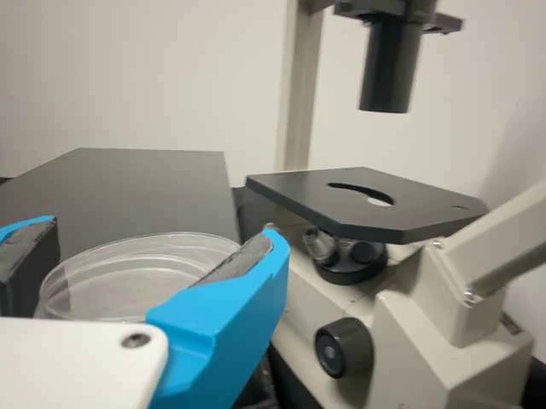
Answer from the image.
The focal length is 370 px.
what is distance of point (27, 106) to the camera
Options: 196.4 cm | 99.8 cm
Answer:
99.8 cm
Find the depth of point (346, 158).
Options: 71.3 cm | 102.2 cm
Answer:
102.2 cm
Calculate the distance from point (316, 184) to point (27, 106).
Options: 23.8 cm | 96.0 cm | 193.0 cm | 47.8 cm
Answer:
96.0 cm
